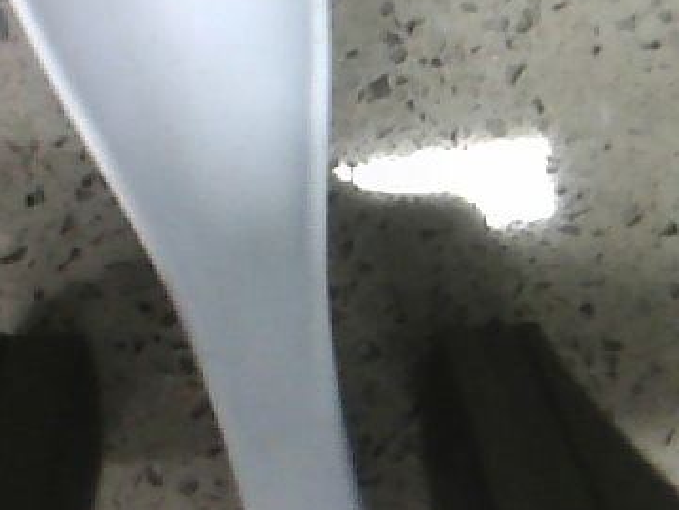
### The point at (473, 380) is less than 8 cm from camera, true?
No

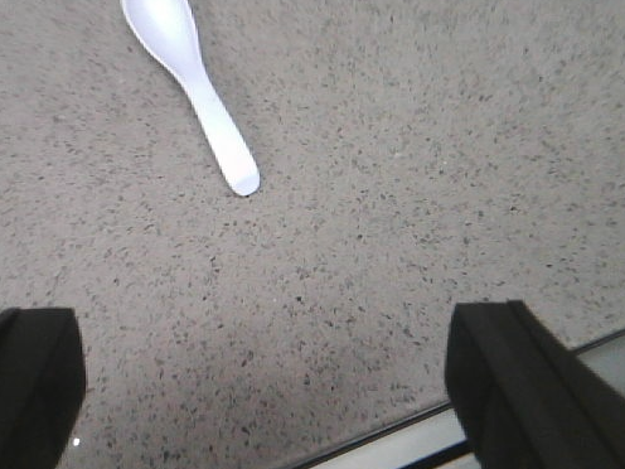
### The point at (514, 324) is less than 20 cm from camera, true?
Yes

